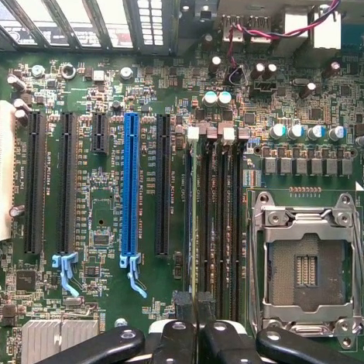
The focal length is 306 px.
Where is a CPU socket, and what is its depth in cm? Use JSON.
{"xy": [309, 264], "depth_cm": 20.0}
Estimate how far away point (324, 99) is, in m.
0.209
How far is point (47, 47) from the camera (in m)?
0.198
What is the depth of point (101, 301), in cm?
19.6
